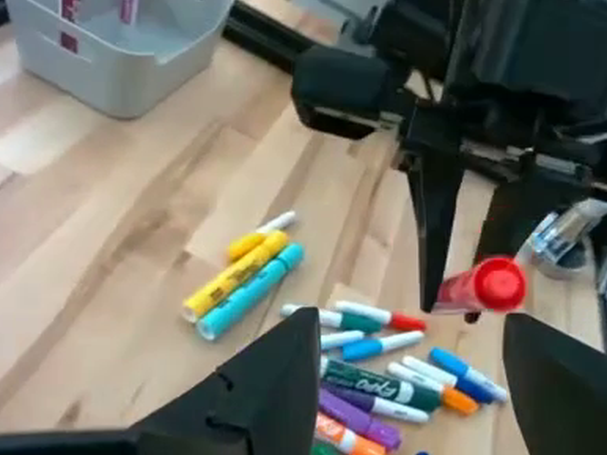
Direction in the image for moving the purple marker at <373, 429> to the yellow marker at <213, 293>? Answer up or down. Up
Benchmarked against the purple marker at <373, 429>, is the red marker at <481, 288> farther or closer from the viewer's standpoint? Closer
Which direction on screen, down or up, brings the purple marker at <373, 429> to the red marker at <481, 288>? Up
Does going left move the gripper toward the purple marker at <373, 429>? Yes
